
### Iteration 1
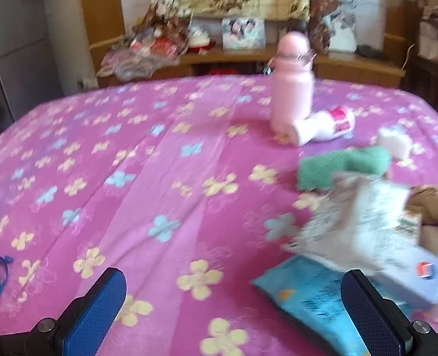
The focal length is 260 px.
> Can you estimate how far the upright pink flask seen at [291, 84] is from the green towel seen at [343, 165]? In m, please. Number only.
0.157
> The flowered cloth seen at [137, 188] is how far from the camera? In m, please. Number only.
0.340
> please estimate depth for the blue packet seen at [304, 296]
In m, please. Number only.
0.171

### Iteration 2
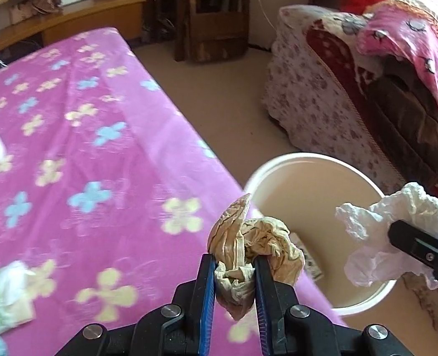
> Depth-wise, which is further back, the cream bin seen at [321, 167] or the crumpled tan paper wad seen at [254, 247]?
cream bin
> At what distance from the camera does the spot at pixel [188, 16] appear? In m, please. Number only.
1.106
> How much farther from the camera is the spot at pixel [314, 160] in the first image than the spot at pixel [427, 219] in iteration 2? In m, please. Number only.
0.174

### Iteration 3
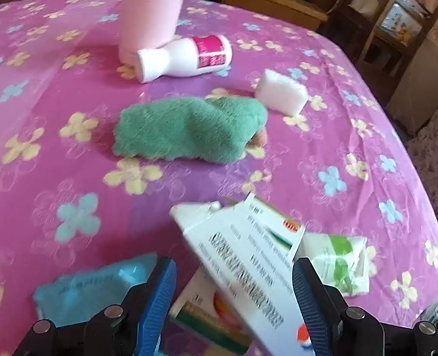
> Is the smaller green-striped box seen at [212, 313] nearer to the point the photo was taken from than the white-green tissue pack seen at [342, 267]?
Yep

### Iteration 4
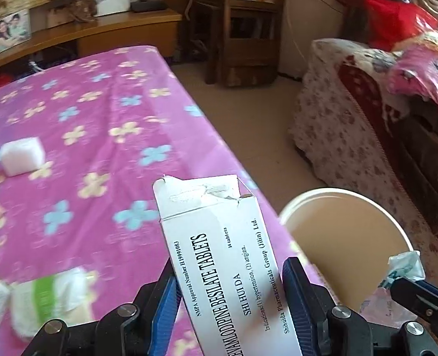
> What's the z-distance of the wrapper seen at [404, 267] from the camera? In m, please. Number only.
0.146

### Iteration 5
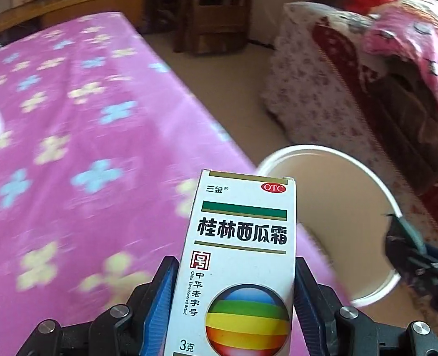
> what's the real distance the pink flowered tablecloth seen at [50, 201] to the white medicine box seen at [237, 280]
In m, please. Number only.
0.185
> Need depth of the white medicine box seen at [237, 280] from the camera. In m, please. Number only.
0.100
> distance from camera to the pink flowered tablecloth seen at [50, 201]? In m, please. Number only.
0.193
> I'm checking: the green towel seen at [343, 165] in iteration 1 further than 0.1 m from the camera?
Yep
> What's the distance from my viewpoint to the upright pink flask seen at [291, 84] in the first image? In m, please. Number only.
0.364

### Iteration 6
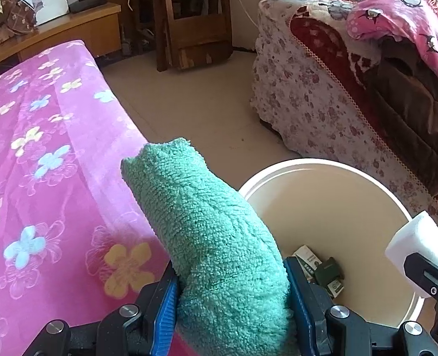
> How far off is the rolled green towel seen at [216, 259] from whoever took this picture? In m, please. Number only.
0.090
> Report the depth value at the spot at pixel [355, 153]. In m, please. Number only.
0.596
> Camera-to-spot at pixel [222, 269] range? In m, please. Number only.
0.089
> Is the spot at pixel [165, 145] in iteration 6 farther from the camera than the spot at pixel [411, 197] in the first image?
Nope
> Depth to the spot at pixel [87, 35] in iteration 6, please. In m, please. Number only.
1.020
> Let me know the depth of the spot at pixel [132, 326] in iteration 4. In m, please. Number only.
0.068
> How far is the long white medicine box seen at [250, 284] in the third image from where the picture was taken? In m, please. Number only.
0.125
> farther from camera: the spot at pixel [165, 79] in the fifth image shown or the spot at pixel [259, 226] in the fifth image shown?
spot at pixel [165, 79] in the fifth image shown
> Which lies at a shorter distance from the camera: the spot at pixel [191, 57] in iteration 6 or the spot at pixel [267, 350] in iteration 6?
spot at pixel [267, 350] in iteration 6
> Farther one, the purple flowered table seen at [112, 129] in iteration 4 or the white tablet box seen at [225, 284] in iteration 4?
purple flowered table
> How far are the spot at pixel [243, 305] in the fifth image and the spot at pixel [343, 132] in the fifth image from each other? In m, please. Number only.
0.714
